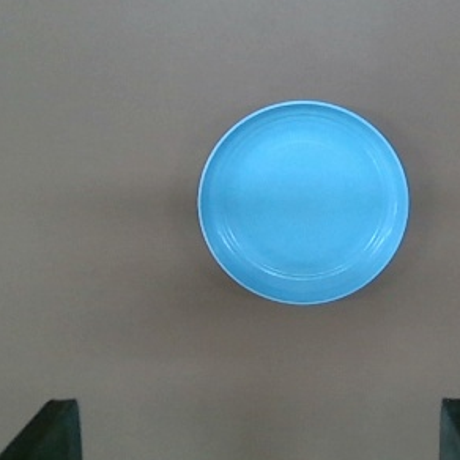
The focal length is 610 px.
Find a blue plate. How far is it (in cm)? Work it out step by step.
Position in the image: (304, 186)
Opposite edges: (199, 202), (408, 202)
Span in the image = 408 - 199 = 209 px
Real span ~ 19.7 cm
Distance = focal length * real span / span in the image = 610 * 19.7 / 209 = 57.5 cm
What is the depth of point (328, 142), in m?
0.582
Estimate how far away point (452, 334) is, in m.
0.634
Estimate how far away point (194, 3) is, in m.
0.560
